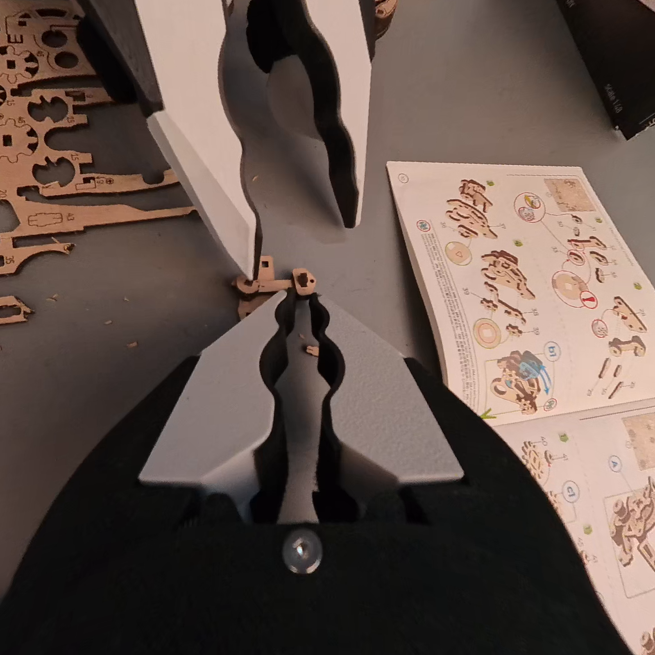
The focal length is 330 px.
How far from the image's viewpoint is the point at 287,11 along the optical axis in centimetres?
11.2

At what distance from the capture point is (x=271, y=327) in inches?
4.20

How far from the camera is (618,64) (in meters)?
0.236

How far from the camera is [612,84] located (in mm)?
242

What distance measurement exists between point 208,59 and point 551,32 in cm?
29.4

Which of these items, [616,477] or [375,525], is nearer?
[375,525]

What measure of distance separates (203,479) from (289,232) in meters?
0.128

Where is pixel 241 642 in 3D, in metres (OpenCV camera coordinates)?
(-0.011, 0.040, 0.042)

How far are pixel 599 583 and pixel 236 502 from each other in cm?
19.4

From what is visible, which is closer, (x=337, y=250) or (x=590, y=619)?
(x=590, y=619)

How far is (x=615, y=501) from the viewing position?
17.8cm

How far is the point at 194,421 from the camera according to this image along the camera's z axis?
0.074 metres

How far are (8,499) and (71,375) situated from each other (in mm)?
47

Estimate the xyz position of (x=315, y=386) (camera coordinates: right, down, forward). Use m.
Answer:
(-0.007, 0.027, 0.152)

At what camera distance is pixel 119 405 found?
0.129 metres

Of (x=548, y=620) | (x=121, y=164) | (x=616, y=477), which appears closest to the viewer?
(x=548, y=620)

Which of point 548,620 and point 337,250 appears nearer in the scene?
point 548,620

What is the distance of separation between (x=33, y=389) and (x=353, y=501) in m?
0.138

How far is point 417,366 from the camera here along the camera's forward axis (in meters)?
0.094

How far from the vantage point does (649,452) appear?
18.9 centimetres

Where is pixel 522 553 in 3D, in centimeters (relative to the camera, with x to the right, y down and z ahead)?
(3.1, 3.7, 5.6)

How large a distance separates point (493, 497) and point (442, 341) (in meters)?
0.099

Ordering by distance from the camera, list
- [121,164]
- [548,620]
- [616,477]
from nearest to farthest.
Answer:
[548,620] → [121,164] → [616,477]
